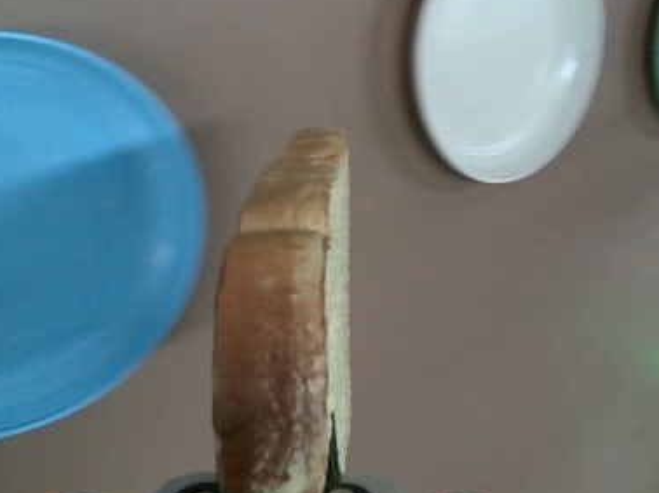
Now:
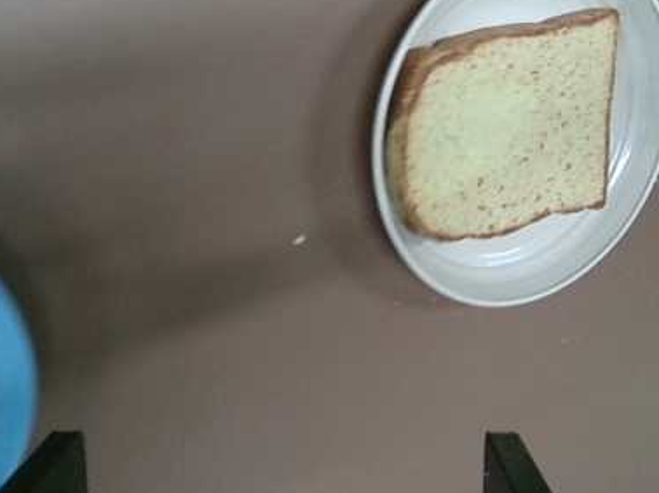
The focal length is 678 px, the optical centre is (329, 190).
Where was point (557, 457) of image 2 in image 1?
[523, 322]
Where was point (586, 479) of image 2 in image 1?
[543, 343]
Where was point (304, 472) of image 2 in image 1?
[353, 327]
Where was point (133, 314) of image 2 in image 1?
[244, 188]
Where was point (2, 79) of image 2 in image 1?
out of view
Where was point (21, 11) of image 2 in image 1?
out of view
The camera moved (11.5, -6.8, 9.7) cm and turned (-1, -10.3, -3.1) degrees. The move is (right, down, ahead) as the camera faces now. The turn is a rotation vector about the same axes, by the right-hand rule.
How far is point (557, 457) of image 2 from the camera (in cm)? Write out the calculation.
Same point in image 1: (523, 322)
Lens distortion: small
Corrected for the turn = (523, 322) rotated by (1, 10.3, 3.1) degrees = (655, 333)
Parallax in y = 333 - 457 = -124 px
Pixels from centre = 333 - 190 = 143 px
Depth = (focal length * move down - pixels from centre * move ahead) / parallax = (678 * (-6.8) - 143 * 9.7) / (-124) = (-4610.4 - 1387.1) / (-124) = -5997.5 / (-124) = 48.4 cm
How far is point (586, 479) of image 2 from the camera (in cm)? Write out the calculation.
Same point in image 1: (543, 343)
Lens distortion: small
Corrected for the turn = (543, 343) rotated by (1, 10.3, 3.1) degrees = (676, 357)
Parallax in y = 357 - 479 = -122 px
Pixels from centre = 357 - 190 = 167 px
Depth = (focal length * move down - pixels from centre * move ahead) / parallax = (678 * (-6.8) - 167 * 9.7) / (-122) = (-4610.4 - 1619.9) / (-122) = -6230.3 / (-122) = 51.1 cm
